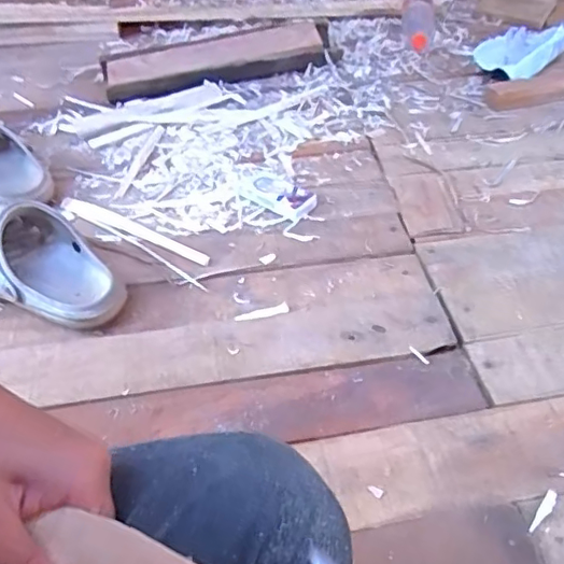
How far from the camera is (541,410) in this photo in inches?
23.20

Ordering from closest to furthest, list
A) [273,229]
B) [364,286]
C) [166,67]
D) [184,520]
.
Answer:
[184,520], [364,286], [273,229], [166,67]

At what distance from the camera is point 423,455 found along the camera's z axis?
55.6 cm

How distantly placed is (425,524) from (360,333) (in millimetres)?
238

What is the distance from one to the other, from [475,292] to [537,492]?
273 millimetres

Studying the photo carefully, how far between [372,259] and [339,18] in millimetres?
730

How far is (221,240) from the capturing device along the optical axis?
827mm

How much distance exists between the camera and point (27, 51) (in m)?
1.259

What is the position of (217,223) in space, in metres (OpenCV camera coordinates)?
(-0.086, -0.076, 0.854)

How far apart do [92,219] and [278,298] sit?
0.306m

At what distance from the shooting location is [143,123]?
40.35 inches

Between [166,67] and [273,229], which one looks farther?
[166,67]

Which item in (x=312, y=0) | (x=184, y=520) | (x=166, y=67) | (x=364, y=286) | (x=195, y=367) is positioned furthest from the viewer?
(x=312, y=0)

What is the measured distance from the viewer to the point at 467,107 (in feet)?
3.476

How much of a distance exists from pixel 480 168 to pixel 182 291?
0.488 m

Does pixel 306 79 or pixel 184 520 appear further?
pixel 306 79

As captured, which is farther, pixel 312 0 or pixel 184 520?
pixel 312 0

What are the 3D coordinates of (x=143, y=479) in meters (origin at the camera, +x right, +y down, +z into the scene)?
(-0.067, 0.096, 0.289)

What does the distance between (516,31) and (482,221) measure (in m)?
0.577

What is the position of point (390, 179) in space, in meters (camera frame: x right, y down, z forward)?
(0.160, -0.147, 0.911)

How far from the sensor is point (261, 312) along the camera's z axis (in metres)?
0.719

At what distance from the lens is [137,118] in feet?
3.441

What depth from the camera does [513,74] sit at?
3.613ft
